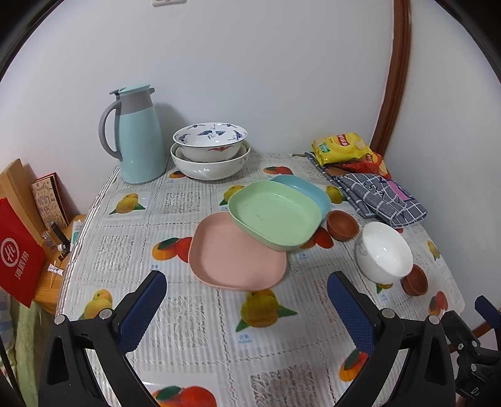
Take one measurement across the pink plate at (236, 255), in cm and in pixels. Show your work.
Physical size ≈ 14.5 cm
Edge pixels: (194, 233), (273, 286)
Size in pixels = √((273 - 194)² + (286 - 233)²) = 95 px
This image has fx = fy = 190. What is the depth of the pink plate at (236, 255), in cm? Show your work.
Distance = focal length · physical size / size in pixels = 190 · 14.5 / 95 = 29.0 cm
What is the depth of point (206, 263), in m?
0.28
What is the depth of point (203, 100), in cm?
45.6
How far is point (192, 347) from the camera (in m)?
0.20
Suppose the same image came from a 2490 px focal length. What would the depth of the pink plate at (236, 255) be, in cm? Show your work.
Distance = focal length · physical size / size in pixels = 2490 · 14.5 / 95 = 380.1 cm
